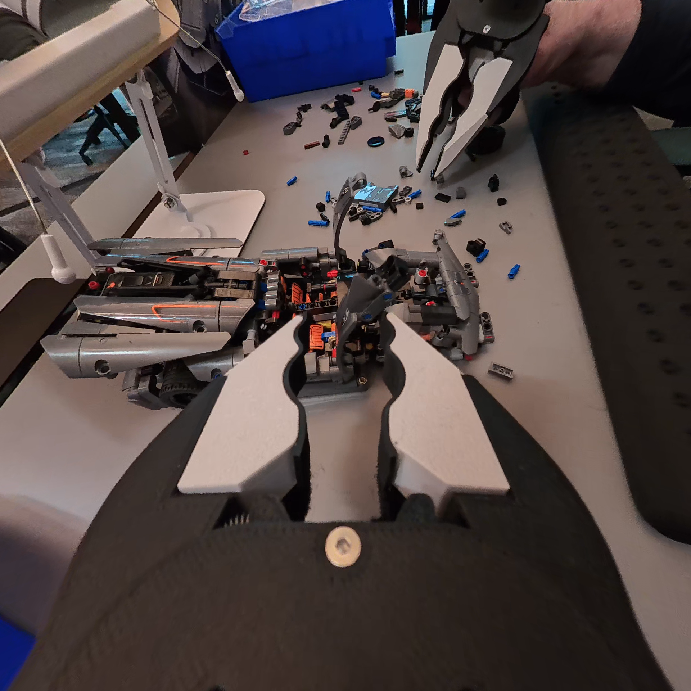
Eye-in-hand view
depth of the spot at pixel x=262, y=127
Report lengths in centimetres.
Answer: 49.8 centimetres
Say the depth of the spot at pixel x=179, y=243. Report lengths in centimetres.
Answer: 22.1 centimetres
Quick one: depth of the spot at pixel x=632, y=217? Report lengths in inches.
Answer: 9.4 inches
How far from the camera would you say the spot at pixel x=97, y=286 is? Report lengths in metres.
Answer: 0.202 metres
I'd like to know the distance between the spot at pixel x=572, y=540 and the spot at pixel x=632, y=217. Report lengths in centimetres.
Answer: 30.2 centimetres
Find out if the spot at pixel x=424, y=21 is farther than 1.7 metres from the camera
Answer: yes
